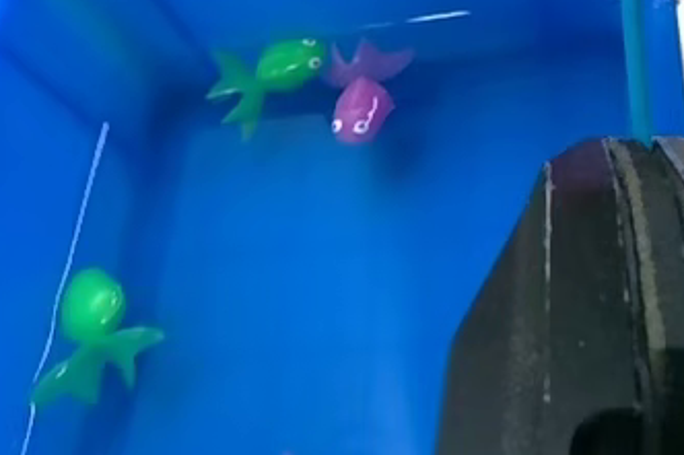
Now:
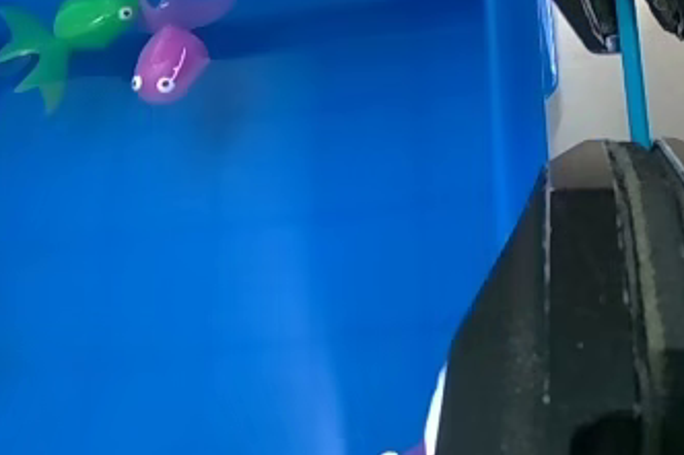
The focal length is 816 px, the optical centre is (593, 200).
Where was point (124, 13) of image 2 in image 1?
[313, 62]
